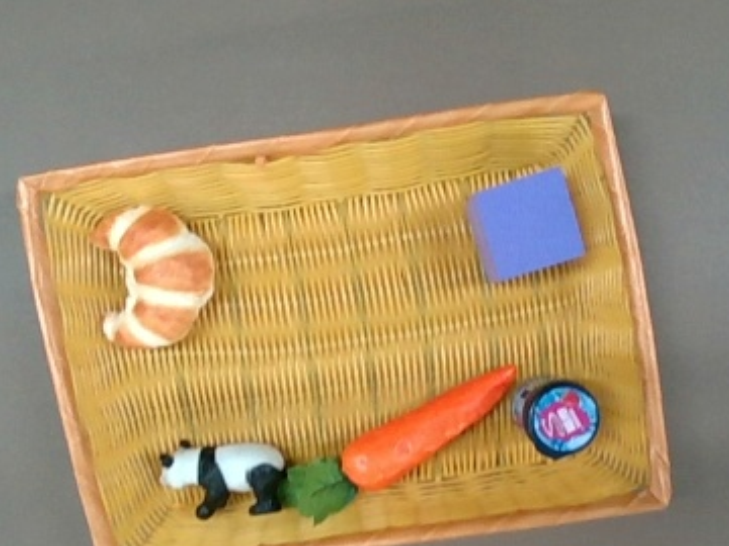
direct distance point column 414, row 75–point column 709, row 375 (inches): 12
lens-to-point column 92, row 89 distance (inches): 24
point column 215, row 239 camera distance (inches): 23
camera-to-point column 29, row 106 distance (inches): 24
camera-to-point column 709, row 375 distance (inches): 22
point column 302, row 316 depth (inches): 23
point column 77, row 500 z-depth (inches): 23
